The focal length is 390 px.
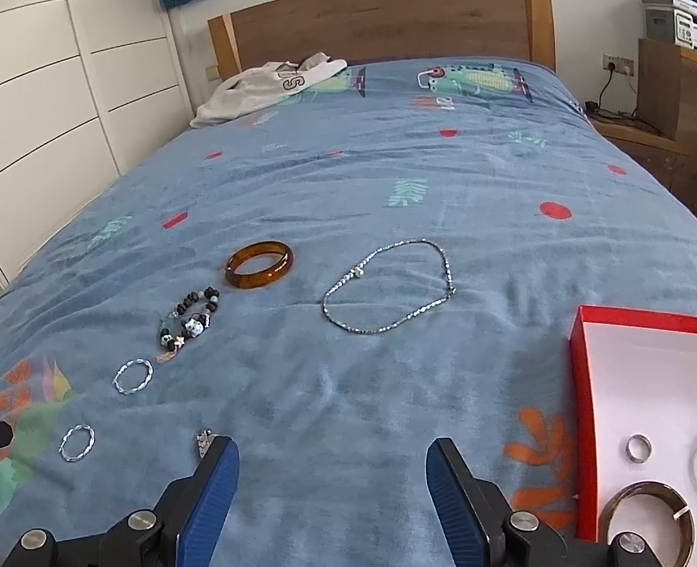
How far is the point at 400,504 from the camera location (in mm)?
192

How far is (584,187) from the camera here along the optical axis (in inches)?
20.37

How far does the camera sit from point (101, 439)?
261mm

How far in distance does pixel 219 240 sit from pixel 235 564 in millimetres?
385

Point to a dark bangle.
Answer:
[646, 519]

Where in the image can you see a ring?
(639,449)

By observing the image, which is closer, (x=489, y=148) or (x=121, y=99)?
(x=489, y=148)

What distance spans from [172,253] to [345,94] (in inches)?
40.04

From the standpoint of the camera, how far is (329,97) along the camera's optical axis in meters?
1.244

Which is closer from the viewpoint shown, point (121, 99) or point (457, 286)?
point (457, 286)

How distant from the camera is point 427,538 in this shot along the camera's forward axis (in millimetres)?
173

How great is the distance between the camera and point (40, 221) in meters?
1.027

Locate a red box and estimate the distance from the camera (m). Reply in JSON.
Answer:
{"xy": [658, 355], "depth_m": 0.241}

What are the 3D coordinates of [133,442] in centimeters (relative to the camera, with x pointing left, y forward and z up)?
(17.2, 25.6, -12.2)

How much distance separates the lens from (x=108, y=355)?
1.110 feet

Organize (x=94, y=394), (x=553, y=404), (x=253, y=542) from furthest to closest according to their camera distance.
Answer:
(x=94, y=394), (x=553, y=404), (x=253, y=542)

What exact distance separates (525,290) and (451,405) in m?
0.151

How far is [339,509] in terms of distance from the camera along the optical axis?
0.643ft

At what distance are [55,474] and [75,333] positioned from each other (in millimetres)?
192

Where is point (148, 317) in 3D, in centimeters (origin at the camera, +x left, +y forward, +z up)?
(21.0, 37.0, -3.1)
